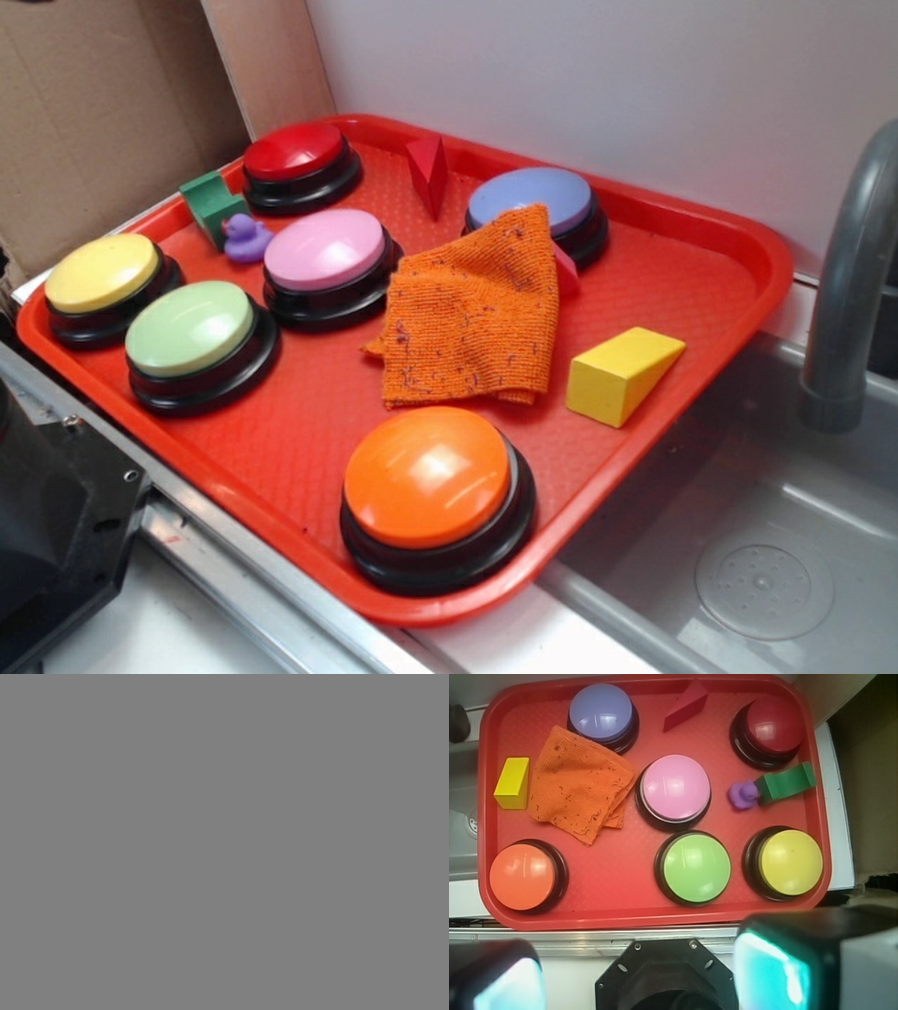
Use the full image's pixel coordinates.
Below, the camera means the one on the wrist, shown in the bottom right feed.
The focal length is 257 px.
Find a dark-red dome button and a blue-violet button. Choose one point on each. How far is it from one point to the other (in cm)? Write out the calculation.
Dark-red dome button: pixel (772, 725), depth ≈ 27.7 cm
Blue-violet button: pixel (602, 715), depth ≈ 27.9 cm
Gap across the image ≈ 19.2 cm
Depth gap = 27.9 − 27.7 = 0.2 cm
Distance = √(gap across the image² + depth gap²) = √(19.2² + 0.2²) = 19.2 cm
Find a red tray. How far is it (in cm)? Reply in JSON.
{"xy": [599, 903], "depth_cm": 29.8}
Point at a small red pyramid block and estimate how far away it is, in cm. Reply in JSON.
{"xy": [686, 705], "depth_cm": 28.7}
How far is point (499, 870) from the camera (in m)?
0.270
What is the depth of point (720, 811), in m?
0.305
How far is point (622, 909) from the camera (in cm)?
29.8
